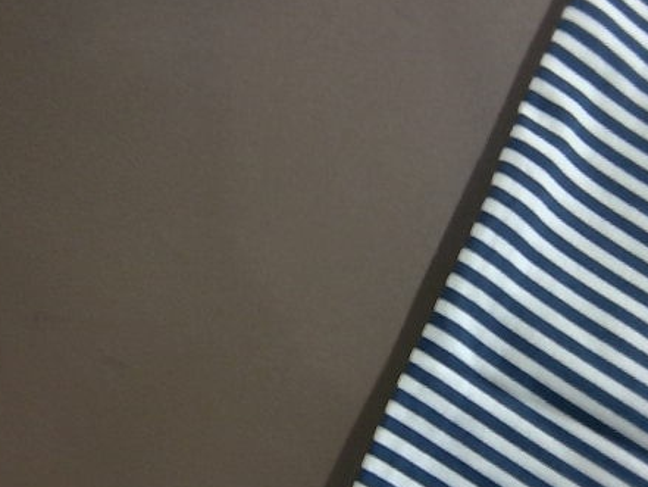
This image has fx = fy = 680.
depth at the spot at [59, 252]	15.9 centimetres
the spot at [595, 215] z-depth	16.5 centimetres
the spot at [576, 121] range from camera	16.6 centimetres
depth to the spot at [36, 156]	16.1 centimetres
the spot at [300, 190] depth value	16.2 centimetres
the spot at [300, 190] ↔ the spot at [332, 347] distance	3.8 centimetres
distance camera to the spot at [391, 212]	16.2 centimetres
